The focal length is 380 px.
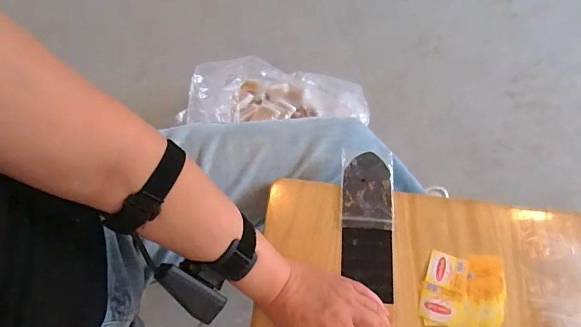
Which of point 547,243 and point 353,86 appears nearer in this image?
point 547,243

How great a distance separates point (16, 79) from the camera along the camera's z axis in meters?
0.207

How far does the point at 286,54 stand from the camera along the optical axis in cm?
116.5

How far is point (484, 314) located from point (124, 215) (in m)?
0.394

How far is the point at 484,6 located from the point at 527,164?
505 millimetres

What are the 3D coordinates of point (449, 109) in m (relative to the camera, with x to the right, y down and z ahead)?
(0.444, -0.150, 1.055)

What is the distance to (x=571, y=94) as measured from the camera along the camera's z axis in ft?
3.506

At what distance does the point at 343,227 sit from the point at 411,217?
0.084 meters

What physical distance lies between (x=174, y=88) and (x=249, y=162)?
2.660ft

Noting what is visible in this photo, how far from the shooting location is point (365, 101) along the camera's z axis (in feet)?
3.421

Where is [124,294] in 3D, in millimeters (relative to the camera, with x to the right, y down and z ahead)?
(-180, 142, 407)

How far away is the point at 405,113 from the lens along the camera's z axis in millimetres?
1051

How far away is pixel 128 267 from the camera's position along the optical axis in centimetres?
41.4

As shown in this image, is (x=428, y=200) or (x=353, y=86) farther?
(x=353, y=86)

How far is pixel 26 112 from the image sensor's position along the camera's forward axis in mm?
216

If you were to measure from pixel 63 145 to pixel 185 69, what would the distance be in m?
0.978

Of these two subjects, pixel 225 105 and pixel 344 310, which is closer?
pixel 344 310

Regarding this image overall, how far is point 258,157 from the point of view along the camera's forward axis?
491 mm

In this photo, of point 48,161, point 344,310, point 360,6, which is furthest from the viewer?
point 360,6

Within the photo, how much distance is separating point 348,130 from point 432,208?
6.25 inches

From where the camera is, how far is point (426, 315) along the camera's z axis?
43.2cm

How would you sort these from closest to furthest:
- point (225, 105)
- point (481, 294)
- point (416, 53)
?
point (481, 294) < point (225, 105) < point (416, 53)

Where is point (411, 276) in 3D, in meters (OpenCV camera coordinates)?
(0.142, 0.133, 0.445)
